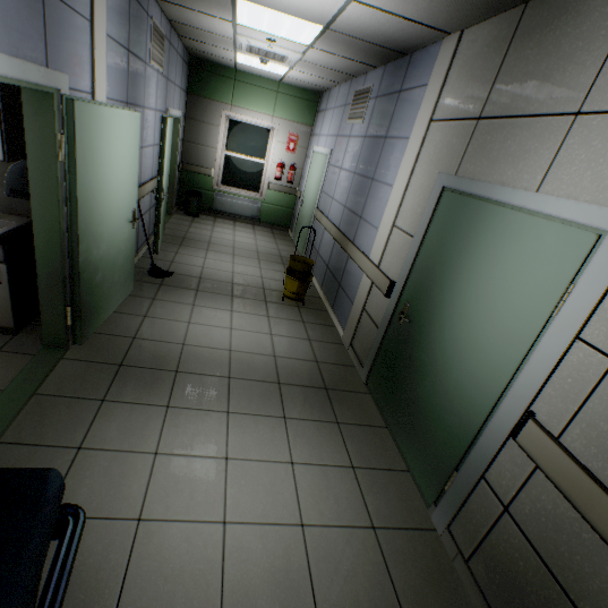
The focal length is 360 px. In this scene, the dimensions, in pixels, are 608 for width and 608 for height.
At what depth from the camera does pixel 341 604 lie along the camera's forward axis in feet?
6.19

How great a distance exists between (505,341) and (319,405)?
69.1 inches

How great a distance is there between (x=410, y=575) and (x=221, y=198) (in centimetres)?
882

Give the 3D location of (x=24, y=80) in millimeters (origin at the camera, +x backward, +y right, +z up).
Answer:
(-2045, -1582, 1251)

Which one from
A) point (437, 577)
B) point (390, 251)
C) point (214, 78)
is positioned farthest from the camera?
point (214, 78)

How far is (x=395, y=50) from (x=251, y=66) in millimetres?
4253

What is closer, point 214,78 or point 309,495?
point 309,495

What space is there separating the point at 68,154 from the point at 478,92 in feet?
10.4

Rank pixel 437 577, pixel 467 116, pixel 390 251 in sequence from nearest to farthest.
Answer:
pixel 437 577 → pixel 467 116 → pixel 390 251

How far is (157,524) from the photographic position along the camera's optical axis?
6.58 ft

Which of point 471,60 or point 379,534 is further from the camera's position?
point 471,60

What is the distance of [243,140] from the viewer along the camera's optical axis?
9.16 metres

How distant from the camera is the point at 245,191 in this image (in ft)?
31.4

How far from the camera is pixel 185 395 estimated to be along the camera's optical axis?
3.07 meters

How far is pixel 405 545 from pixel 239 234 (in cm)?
731

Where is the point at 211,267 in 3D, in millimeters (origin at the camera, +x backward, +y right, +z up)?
(-6098, -1583, 594)

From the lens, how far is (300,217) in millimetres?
8796

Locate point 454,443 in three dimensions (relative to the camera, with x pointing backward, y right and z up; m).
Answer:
(-2.50, 1.03, -0.97)

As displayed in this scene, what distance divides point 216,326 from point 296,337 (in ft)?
3.27

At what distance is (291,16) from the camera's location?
159 inches

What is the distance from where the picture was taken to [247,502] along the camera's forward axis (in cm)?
229

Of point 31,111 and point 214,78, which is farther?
point 214,78

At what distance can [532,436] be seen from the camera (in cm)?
192
